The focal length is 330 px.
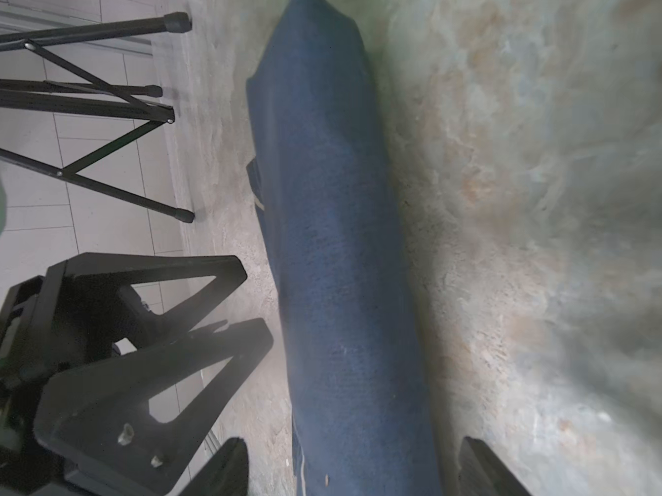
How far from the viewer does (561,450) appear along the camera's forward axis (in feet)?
0.336

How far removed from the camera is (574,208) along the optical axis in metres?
0.091

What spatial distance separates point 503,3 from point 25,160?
55.7 cm

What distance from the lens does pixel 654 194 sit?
0.076m

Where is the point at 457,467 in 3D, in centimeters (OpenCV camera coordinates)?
(5.7, 9.2, 14.3)

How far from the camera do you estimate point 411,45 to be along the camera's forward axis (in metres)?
0.135

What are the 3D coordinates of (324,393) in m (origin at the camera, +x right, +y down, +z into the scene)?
(-0.002, 0.060, 0.145)

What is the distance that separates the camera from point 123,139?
1.673ft

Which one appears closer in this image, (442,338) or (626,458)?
(626,458)

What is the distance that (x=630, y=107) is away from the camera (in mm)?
78

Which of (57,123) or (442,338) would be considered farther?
(57,123)

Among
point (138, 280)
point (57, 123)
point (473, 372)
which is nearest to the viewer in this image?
point (473, 372)

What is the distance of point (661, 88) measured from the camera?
73 mm

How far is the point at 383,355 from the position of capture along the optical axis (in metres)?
0.130

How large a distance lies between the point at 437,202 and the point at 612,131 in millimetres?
61

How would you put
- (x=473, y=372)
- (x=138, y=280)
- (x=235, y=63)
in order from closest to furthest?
(x=473, y=372)
(x=138, y=280)
(x=235, y=63)

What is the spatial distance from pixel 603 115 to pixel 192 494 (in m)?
0.131

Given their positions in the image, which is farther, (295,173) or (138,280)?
(138,280)

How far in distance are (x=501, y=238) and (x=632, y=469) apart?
0.234ft

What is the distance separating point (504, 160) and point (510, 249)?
2.8 centimetres

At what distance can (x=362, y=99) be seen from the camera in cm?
13.9

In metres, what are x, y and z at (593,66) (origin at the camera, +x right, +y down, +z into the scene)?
(0.070, -0.045, 0.084)

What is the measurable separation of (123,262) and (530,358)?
0.197m
